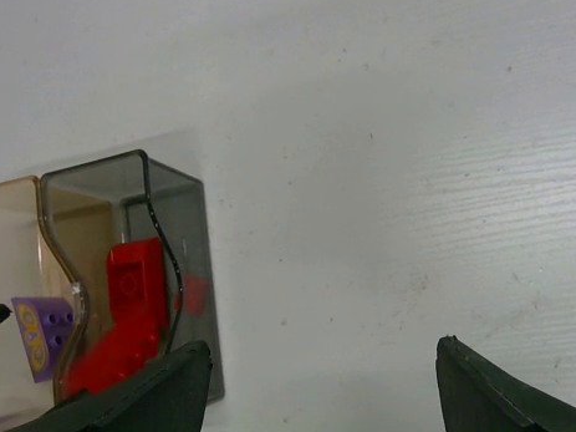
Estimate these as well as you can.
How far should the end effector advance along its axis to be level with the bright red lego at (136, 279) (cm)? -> 13.2 cm
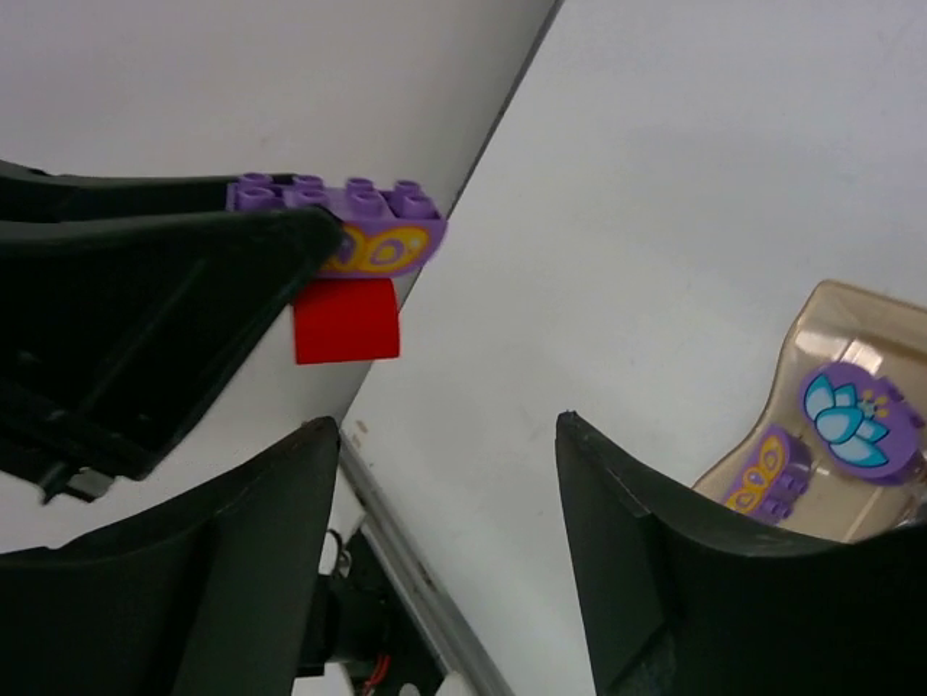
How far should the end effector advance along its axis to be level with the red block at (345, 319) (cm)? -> 3.7 cm
